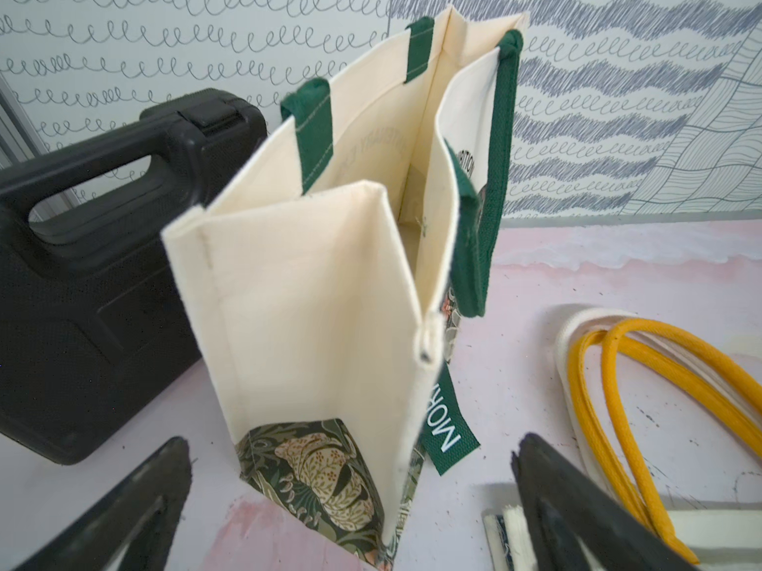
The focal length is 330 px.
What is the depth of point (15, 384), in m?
0.19
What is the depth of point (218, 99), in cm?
24.0
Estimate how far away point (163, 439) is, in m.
0.27
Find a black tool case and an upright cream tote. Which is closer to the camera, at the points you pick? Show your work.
Black tool case: at (16, 313), depth ~ 17.1 cm
Upright cream tote: at (312, 296), depth ~ 11.8 cm
Compare the depths: 11.8 < 17.1
Closer: upright cream tote
